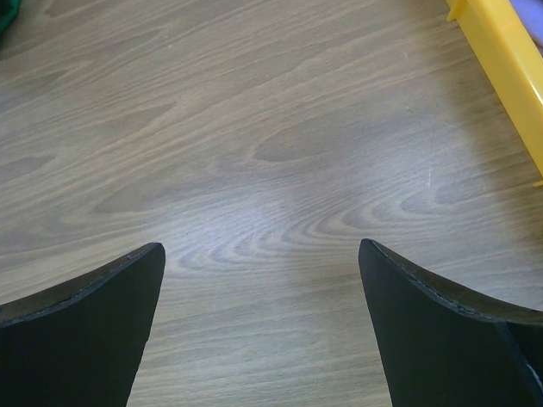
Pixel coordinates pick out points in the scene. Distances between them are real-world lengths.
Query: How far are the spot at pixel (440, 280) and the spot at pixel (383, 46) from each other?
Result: about 8.2 in
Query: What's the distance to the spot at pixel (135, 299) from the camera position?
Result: about 4.6 in
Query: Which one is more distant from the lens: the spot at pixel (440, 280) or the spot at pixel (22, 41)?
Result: the spot at pixel (22, 41)
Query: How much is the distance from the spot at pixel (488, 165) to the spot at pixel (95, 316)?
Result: about 9.5 in
